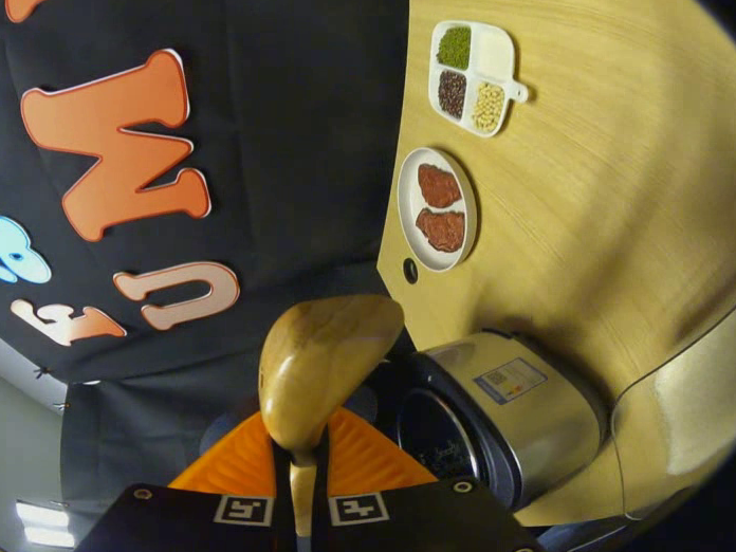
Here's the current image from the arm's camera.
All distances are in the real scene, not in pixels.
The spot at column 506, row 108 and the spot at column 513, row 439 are 379 mm apart.
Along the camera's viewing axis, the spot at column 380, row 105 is 561 mm out.
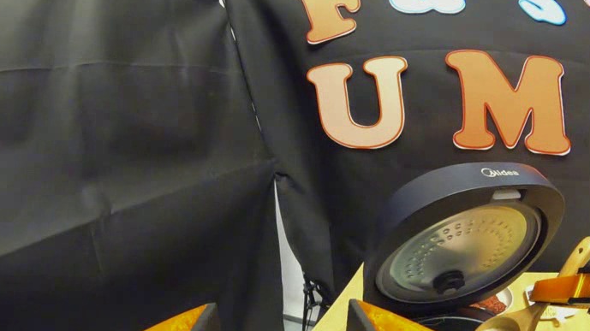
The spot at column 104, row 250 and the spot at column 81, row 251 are 55 mm apart.
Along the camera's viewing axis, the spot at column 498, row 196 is 184 mm out.
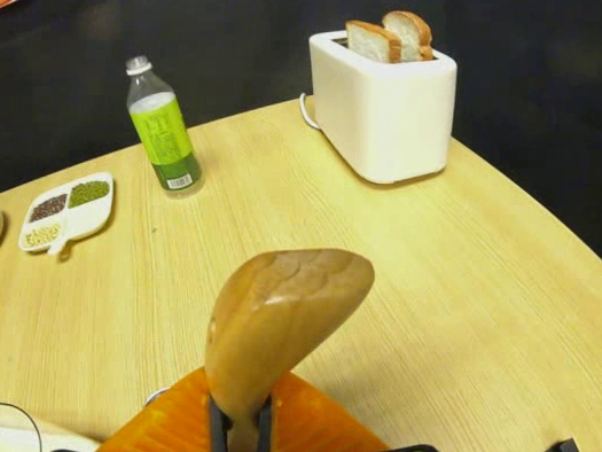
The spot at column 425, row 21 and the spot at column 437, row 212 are 556 mm apart.
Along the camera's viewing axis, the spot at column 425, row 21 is 648 mm out.
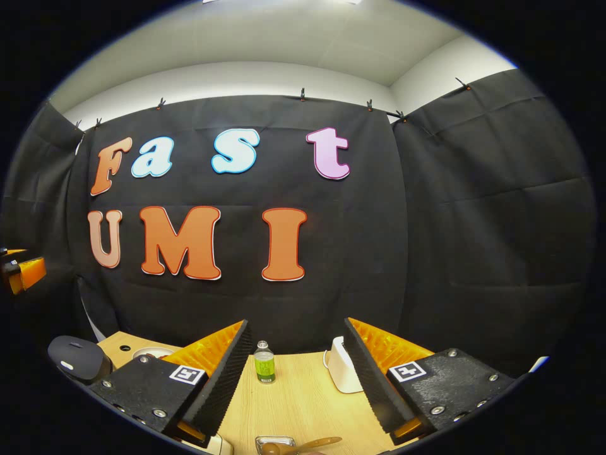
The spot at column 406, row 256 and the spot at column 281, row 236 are 579 mm apart.
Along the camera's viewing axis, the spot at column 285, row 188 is 784 mm out.
